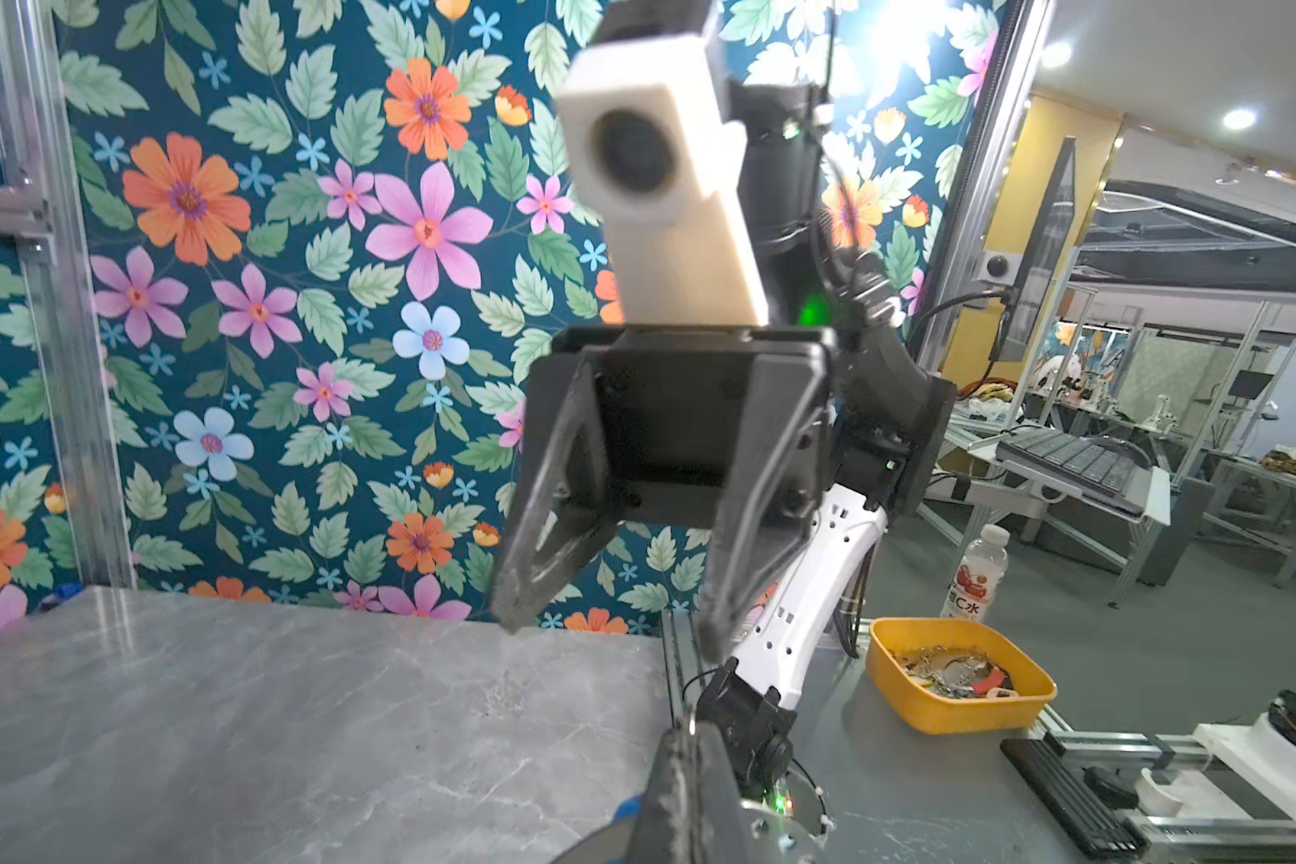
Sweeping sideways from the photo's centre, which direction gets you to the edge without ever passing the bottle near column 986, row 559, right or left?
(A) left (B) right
(A) left
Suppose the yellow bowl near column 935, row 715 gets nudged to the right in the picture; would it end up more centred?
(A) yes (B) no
(B) no
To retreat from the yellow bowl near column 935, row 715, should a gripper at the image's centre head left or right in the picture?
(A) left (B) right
(A) left
